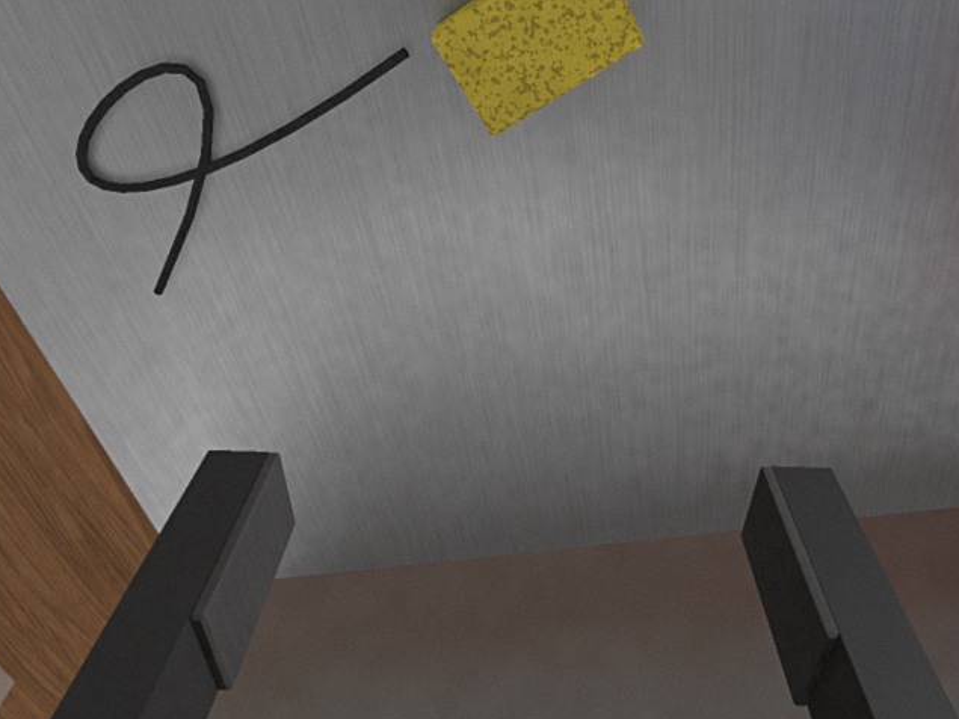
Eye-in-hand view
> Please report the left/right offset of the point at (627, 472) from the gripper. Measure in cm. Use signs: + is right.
7.5
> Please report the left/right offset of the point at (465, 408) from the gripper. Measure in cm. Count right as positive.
-4.7
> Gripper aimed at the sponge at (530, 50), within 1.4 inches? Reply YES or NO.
YES
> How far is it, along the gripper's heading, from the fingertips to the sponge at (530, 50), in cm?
28.1
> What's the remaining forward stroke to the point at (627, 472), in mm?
317
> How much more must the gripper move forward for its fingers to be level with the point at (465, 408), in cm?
31.4
